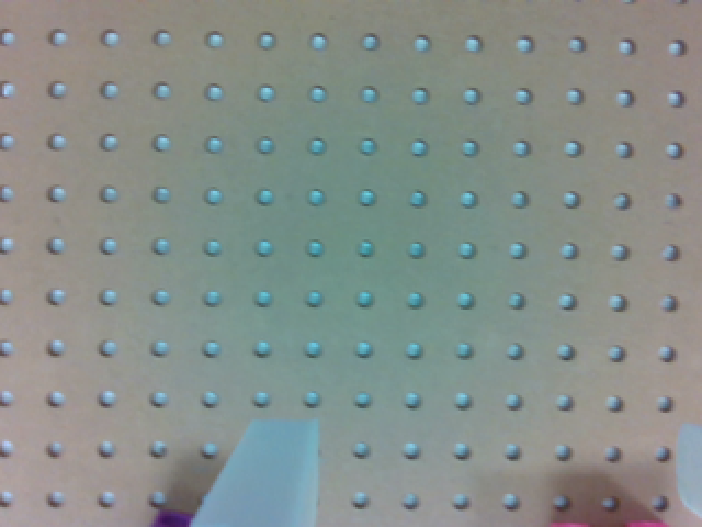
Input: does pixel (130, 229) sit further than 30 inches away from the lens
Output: no
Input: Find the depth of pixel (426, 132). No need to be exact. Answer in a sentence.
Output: It's 13 inches away.
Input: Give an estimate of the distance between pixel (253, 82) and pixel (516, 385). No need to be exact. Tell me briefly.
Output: approx 8 inches
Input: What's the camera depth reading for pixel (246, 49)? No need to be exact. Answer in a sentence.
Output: I'd estimate 13 inches.
